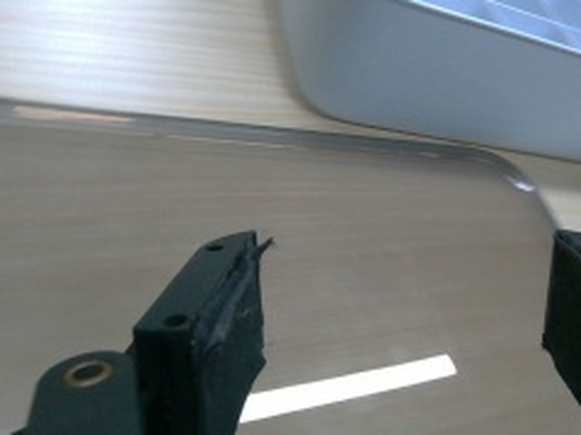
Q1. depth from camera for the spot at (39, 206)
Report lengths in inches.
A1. Somewhere near 8 in.

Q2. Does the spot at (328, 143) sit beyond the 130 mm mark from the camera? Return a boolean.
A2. True

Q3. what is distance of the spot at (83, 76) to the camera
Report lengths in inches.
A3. I'd estimate 10 in.

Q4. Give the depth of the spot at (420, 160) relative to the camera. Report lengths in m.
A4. 0.28 m or so.

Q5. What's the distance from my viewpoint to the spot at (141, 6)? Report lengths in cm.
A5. Its depth is about 29 cm.

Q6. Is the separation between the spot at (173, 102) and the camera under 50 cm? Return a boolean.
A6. True

